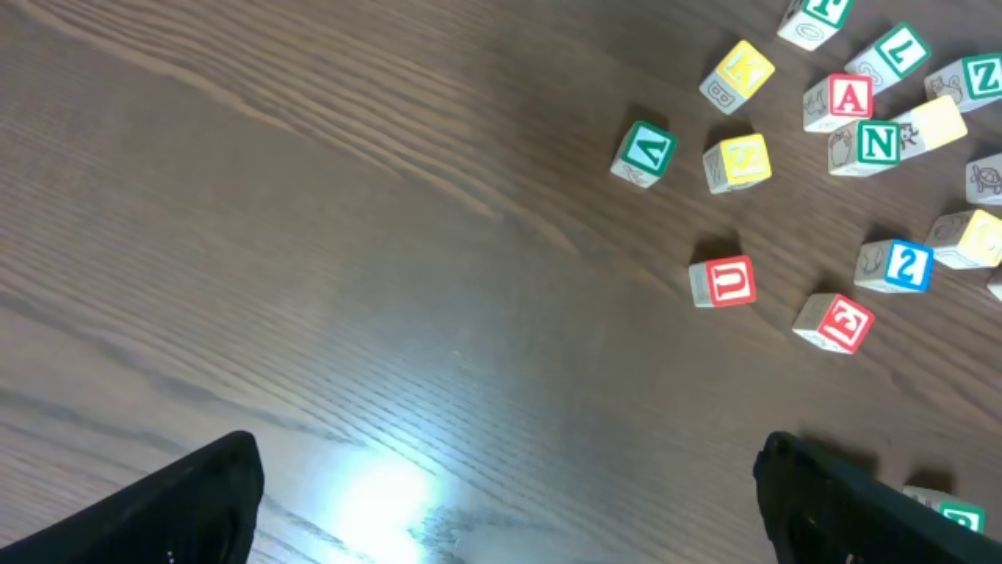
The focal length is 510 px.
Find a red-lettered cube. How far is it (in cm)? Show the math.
Pixel: (722, 279)
Endpoints: (719, 261), (726, 305)
Size in the image = sqrt((726 - 719)**2 + (305 - 261)**2) = 45 px
Real size ~ 2.9 cm
Distance = focal length * real size / size in the image = 510 * 2.9 / 45 = 32.9 cm
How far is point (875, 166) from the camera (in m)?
0.338
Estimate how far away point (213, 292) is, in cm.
35.3
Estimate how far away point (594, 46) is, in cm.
36.7
